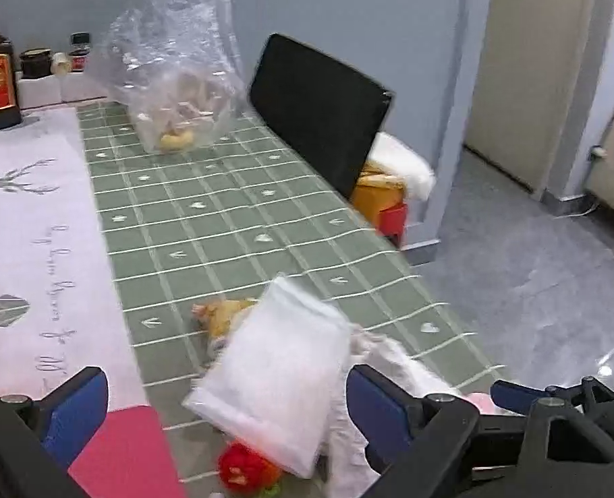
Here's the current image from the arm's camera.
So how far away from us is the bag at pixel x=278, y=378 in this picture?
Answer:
33.3 cm
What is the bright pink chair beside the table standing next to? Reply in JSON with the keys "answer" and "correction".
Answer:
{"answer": "the table and an orange and red item near the wall", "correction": "the chair is black, not bright pink"}
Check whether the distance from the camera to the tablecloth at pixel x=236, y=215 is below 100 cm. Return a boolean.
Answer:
True
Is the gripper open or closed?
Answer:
It is open.
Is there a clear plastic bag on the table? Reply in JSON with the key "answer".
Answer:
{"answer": "yes"}
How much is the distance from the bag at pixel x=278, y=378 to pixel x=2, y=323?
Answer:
27.1 cm
